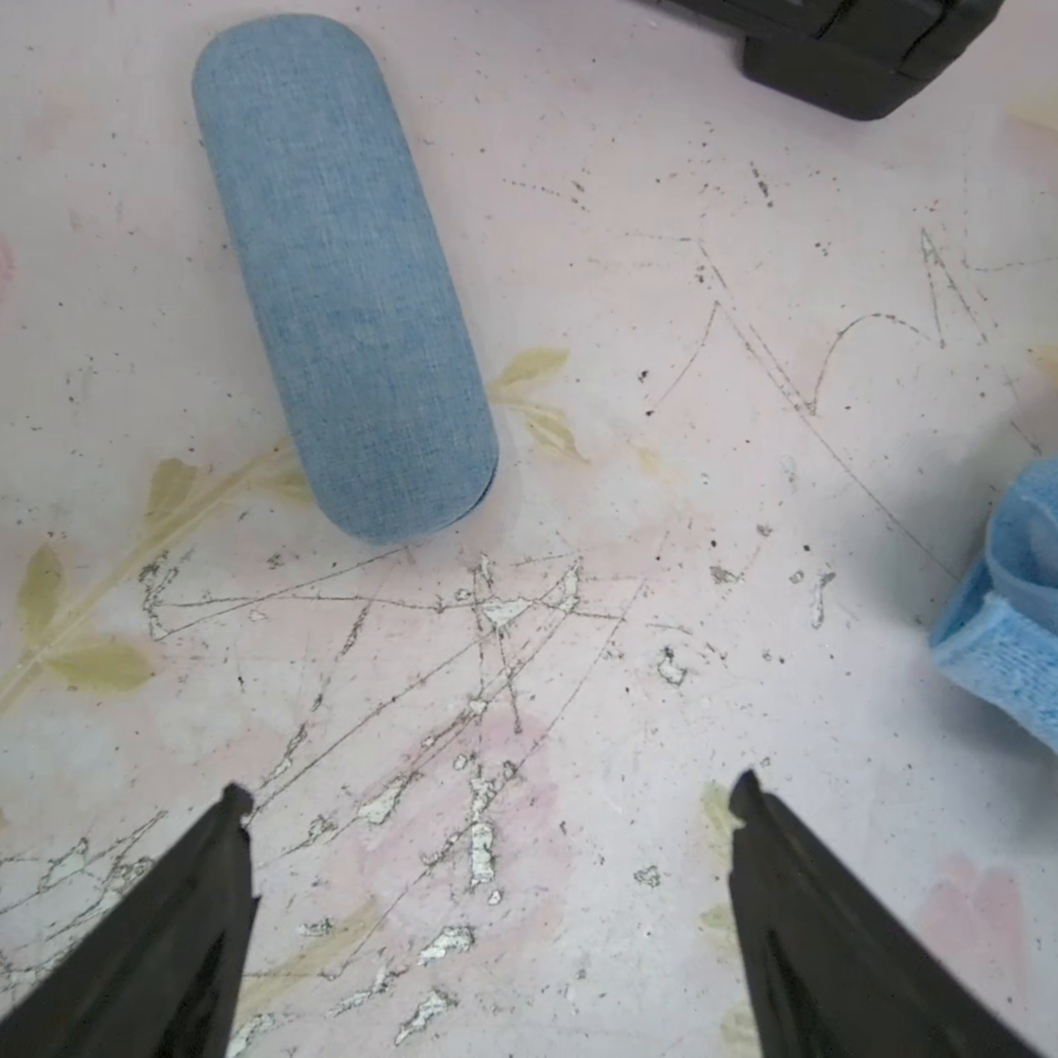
**Question:** Can the hand, opened 1.8 in, get around the blue eyeglass case? (yes/no)
**Answer:** no

**Question:** Compute the depth of the blue eyeglass case in camera coordinates. Tell me briefly.
**Answer:** Close to 7.3 in.

**Question:** Tell me how long the blue eyeglass case is, end to end. Tell me briefly.
**Answer:** Around 6.3 in, longest side.

